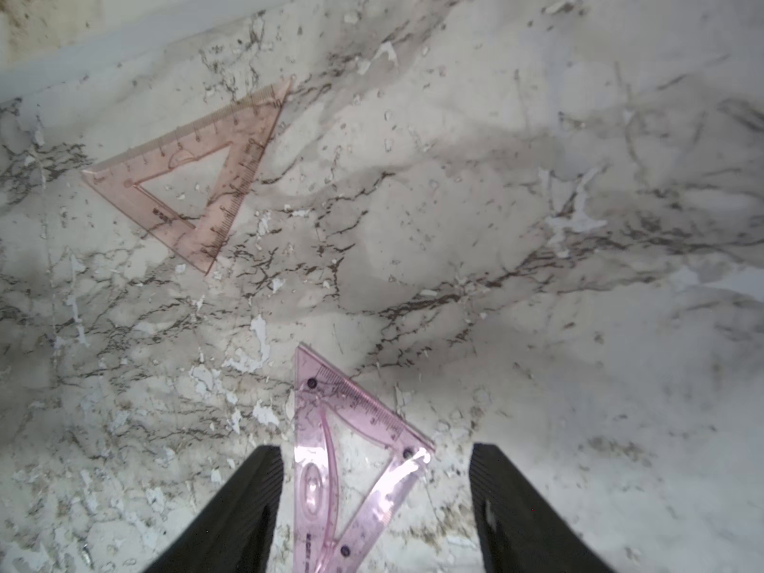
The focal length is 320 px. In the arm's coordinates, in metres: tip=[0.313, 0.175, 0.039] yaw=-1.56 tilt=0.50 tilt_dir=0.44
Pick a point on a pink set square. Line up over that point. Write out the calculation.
Pink set square: pixel (311, 476)
Going straight down, the gripper lands at: (388, 418)
Offset right in the picture ≈ -0.033 m
Offset up in the picture ≈ -0.027 m
Picture right, in the arm's axes = (cos(yaw), sin(yaw)) = (cos(-1.56), sin(-1.56)) = (0.011, -1.000)
Picture up, in the arm's axes = (-sin(yaw), cos(yaw)) = (1.000, 0.011)
Move = offset right × picture right + offset up × picture up = -0.033 × (0.011, -1.000) + (-0.027) × (1.000, 0.011) = (-0.027, 0.033) m
Target = tip + move = (0.313, 0.175) + (-0.027, 0.033) = (0.286, 0.208) m
Length of the move = √((-0.027)² + 0.033²) = 0.043 m
Lined up before the move (within 0.02 m)? 0.043 ≥ 0.02, so no
